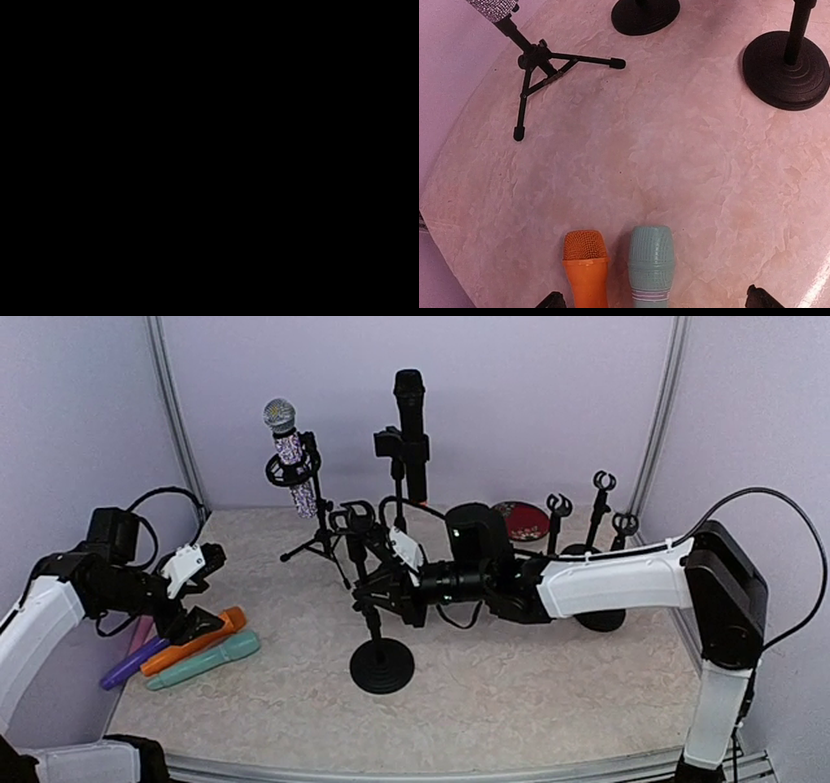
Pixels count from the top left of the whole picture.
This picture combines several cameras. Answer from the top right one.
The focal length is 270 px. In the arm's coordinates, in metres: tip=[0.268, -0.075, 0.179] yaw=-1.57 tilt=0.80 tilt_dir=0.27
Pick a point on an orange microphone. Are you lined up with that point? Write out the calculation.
Orange microphone: at (589, 294)
Spot straight below the gripper: (702, 272)
Gap right in the image ~ -0.105 m
Gap up in the image ~ -0.020 m
Image right, in the arm's axes = (cos(yaw), sin(yaw)) = (cos(-1.57), sin(-1.57)) = (0.001, -1.000)
Image up, in the arm's axes = (-sin(yaw), cos(yaw)) = (1.000, 0.001)
Move = gap right * image right + gap up * image up = -0.105 * (0.001, -1.000) + (-0.020) * (1.000, 0.001) = (-0.020, 0.105) m
Goal = tip + move = (0.268, -0.075) + (-0.020, 0.105) = (0.248, 0.030) m
Length of the move = sqrt((-0.020)**2 + 0.105**2) = 0.107 m
Lined up (within 0.02 m)? 0.107 >= 0.02, so no
